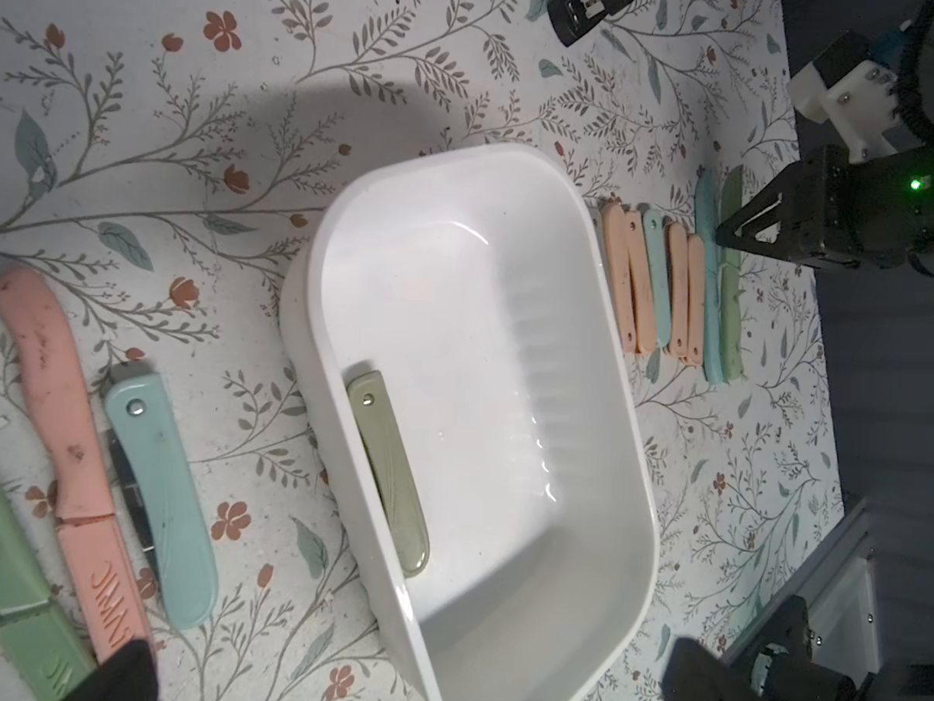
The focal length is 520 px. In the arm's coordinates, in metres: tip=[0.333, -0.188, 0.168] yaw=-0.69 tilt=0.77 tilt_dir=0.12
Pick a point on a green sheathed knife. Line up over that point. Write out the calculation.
Green sheathed knife: at (51, 658)
Spot straight below the gripper: (211, 517)
Gap right in the picture ≈ -0.055 m
Gap up in the picture ≈ -0.039 m
Picture right, in the arm's axes = (cos(yaw), sin(yaw)) = (cos(-0.69), sin(-0.69)) = (0.771, -0.637)
Picture up, in the arm's axes = (-sin(yaw), cos(yaw)) = (0.637, 0.771)
Move = gap right · picture right + gap up · picture up = -0.055 · (0.771, -0.637) + (-0.039) · (0.637, 0.771) = (-0.067, 0.005) m
Goal = tip + move = (0.333, -0.188) + (-0.067, 0.005) = (0.266, -0.183) m
Length of the move = √((-0.067)² + 0.005²) = 0.067 m
Already lined up (within 0.02 m)? 0.067 ≥ 0.02, so no
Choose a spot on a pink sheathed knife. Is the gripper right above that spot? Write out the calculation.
Pink sheathed knife: at (56, 392)
Spot straight below the gripper: (211, 517)
Gap right in the picture ≈ -0.056 m
Gap up in the picture ≈ 0.049 m
Picture right, in the arm's axes = (cos(yaw), sin(yaw)) = (cos(-0.69), sin(-0.69)) = (0.771, -0.637)
Picture up, in the arm's axes = (-sin(yaw), cos(yaw)) = (0.637, 0.771)
Move = gap right · picture right + gap up · picture up = -0.056 · (0.771, -0.637) + 0.049 · (0.637, 0.771) = (-0.012, 0.073) m
Goal = tip + move = (0.333, -0.188) + (-0.012, 0.073) = (0.321, -0.115) m
Length of the move = √((-0.012)² + 0.073²) = 0.074 m
Lined up (within 0.02 m)? 0.074 ≥ 0.02, so no
